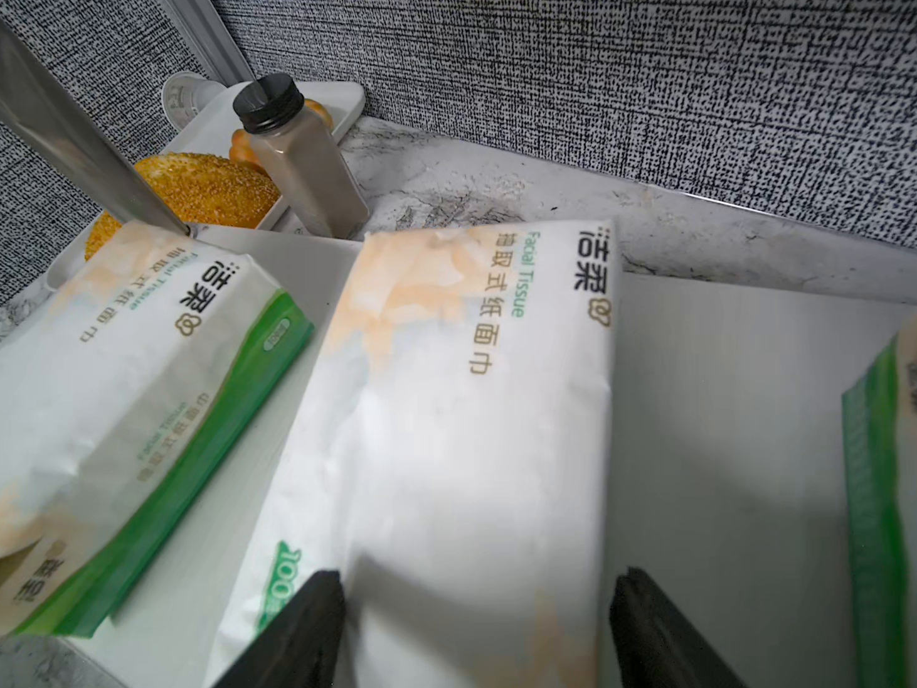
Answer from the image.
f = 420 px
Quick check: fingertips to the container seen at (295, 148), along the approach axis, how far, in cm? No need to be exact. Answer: 24 centimeters.
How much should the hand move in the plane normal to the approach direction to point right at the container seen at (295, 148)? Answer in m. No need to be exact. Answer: Left by 0.12 meters, up by 0.08 meters.
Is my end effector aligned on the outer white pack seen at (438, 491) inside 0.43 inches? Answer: No.
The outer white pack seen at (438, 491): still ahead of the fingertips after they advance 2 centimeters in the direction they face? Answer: No.
